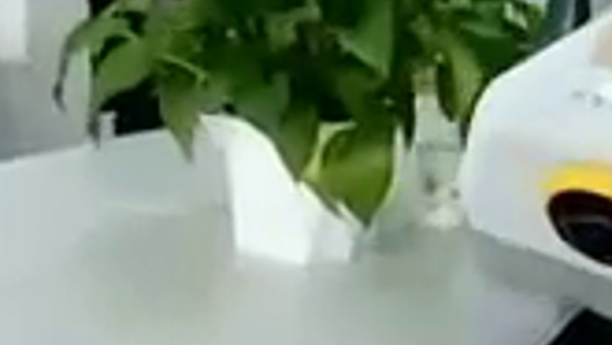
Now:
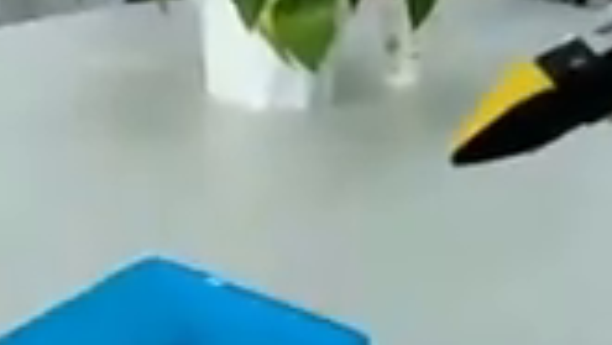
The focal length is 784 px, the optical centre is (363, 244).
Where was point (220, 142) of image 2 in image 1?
[256, 306]
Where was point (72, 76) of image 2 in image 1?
[79, 225]
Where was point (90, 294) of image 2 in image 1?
out of view
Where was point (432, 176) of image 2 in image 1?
hidden
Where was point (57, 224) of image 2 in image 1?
out of view
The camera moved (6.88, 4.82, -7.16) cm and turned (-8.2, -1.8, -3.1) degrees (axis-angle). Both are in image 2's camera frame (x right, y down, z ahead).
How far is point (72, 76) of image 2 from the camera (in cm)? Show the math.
In image 1: (79, 225)
Lens distortion: too large to triangulate
Depth by eye ≈ 85.1 cm
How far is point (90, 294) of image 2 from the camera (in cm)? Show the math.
In image 1: out of view, so can't triangulate
Depth by eye ≈ 32.5 cm
